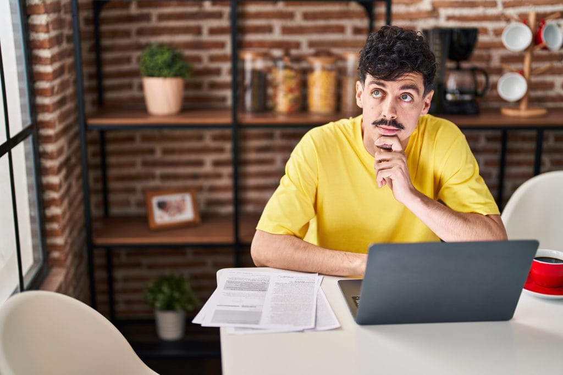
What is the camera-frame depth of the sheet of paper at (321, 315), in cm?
138.9
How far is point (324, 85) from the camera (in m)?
2.834
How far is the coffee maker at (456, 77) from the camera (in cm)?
284.4
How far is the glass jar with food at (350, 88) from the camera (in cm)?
284.2
